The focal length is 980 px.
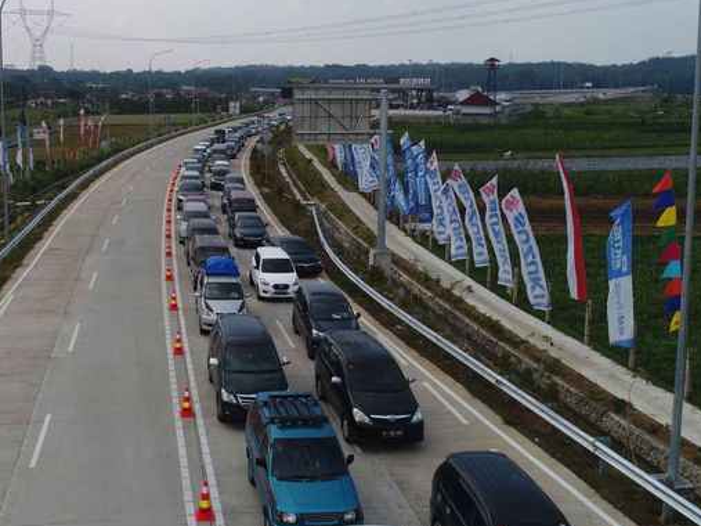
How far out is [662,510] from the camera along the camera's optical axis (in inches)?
628

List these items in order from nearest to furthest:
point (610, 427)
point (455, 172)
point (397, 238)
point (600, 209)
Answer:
point (610, 427) < point (455, 172) < point (397, 238) < point (600, 209)

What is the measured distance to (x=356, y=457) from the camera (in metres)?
18.8

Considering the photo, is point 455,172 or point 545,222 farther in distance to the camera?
point 545,222

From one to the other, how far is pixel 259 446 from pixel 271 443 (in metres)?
0.71

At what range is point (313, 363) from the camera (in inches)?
1017

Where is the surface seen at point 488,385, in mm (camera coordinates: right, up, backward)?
(3313, -2933, -23485)

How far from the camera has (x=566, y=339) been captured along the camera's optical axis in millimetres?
26321

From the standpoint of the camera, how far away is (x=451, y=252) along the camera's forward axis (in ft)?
119

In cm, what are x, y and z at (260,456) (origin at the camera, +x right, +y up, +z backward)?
(-147, -315, -1593)

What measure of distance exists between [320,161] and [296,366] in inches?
2024

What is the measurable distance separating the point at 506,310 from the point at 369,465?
12717mm

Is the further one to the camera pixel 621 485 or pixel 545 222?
pixel 545 222

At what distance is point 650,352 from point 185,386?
11.8 metres

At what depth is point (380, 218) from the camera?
34.8 meters

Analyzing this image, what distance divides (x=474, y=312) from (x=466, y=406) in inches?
295

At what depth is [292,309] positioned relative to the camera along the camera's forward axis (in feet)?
103

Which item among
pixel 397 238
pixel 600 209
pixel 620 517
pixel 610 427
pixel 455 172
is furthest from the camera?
pixel 600 209

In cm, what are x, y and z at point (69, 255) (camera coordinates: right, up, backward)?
(-1181, 32, -4084)

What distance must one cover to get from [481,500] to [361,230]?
1282 inches

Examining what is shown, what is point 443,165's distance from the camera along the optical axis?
7304 centimetres

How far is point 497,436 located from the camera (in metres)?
20.0
